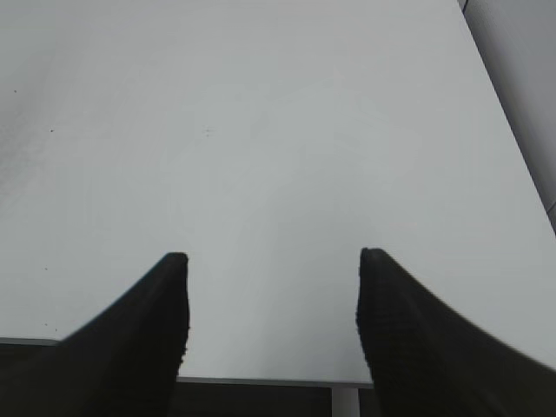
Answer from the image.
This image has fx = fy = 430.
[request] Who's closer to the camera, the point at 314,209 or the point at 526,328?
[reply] point at 526,328
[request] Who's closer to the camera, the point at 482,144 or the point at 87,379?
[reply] point at 87,379
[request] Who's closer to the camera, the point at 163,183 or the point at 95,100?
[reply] point at 163,183
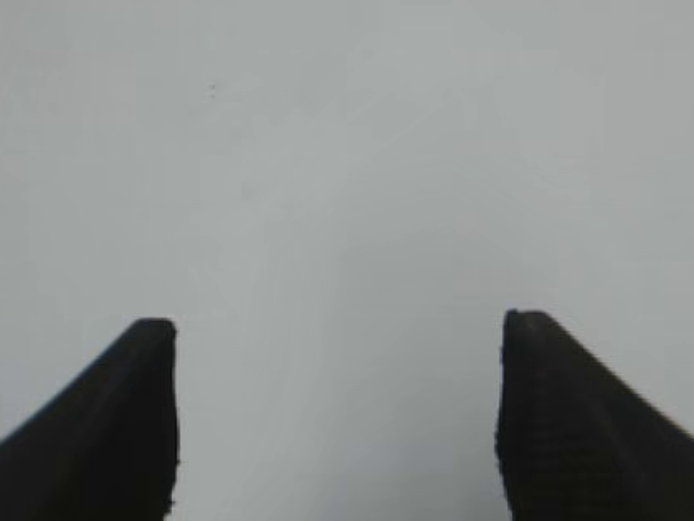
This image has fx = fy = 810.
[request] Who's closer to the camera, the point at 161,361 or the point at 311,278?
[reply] point at 161,361
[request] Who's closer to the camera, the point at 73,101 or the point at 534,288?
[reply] point at 534,288
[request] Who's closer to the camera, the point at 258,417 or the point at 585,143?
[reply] point at 258,417
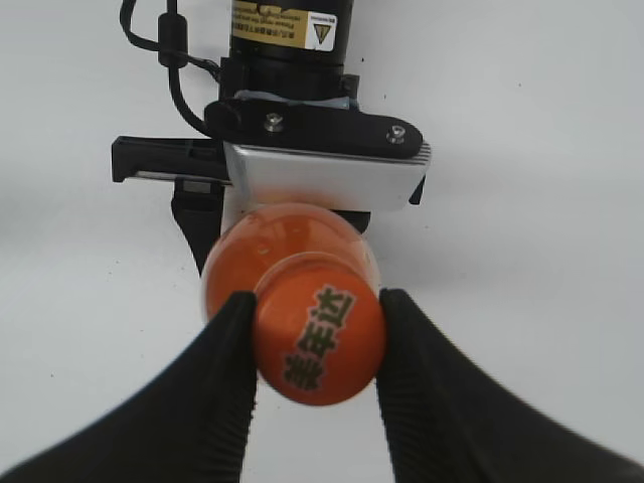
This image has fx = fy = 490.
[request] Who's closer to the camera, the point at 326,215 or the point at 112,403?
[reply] point at 326,215
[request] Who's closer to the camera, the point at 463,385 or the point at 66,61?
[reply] point at 463,385
